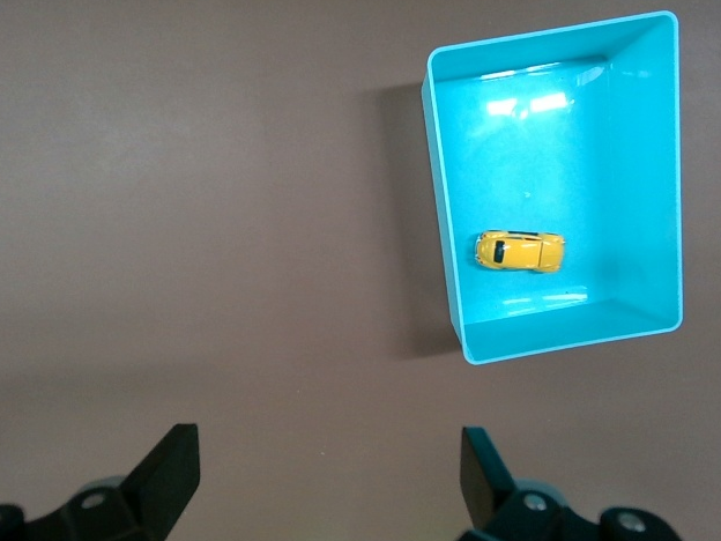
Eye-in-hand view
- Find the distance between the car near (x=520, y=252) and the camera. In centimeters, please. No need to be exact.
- ~53cm
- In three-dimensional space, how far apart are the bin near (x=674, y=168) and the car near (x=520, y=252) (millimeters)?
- ~175mm
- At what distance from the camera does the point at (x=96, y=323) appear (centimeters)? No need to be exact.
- ~56cm
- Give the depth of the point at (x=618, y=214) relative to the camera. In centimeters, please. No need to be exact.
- ~55cm
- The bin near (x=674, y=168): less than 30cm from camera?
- No
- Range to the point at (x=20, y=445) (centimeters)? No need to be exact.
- ~59cm
